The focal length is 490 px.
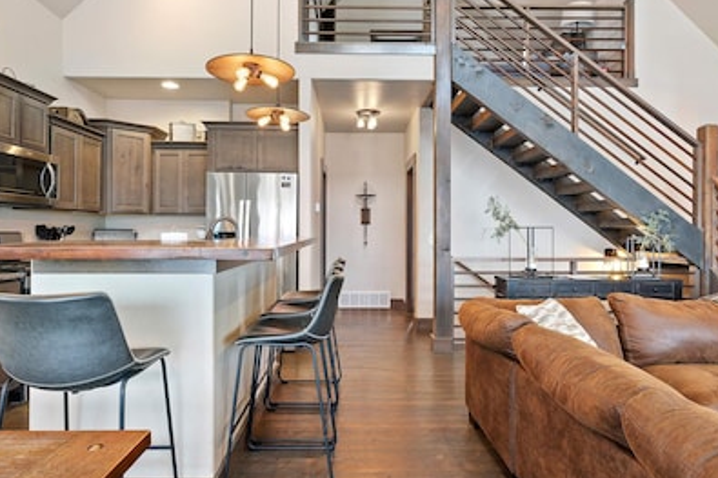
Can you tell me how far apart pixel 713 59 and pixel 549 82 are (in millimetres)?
2448

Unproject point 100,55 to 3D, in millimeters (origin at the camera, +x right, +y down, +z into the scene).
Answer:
(-2616, -1866, 4989)

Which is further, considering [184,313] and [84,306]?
[184,313]

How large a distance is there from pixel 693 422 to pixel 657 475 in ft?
0.45

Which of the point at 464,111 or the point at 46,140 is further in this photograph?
the point at 464,111

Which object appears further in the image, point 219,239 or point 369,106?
point 369,106

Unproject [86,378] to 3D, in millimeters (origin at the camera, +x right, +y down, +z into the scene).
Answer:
(-912, 467, 1662)

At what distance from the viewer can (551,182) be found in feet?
18.4

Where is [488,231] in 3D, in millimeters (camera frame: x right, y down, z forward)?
(1575, -92, 5973)

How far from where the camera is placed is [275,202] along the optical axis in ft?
16.4

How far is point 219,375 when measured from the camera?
2.20 meters

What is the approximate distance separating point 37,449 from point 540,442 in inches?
65.2

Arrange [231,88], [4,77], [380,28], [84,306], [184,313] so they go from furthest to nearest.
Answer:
[380,28] → [231,88] → [4,77] → [184,313] → [84,306]

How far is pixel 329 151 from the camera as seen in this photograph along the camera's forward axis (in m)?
7.44

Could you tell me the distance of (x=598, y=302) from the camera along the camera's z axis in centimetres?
275

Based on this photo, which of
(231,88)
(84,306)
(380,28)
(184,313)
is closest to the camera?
(84,306)

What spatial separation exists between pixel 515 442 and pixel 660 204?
3.42m

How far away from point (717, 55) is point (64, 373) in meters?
7.38

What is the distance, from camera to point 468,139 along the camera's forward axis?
601 centimetres

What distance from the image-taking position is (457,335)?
210 inches

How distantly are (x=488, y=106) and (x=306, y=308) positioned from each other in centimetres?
282

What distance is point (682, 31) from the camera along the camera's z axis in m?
5.92

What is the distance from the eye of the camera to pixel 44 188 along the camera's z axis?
13.3ft
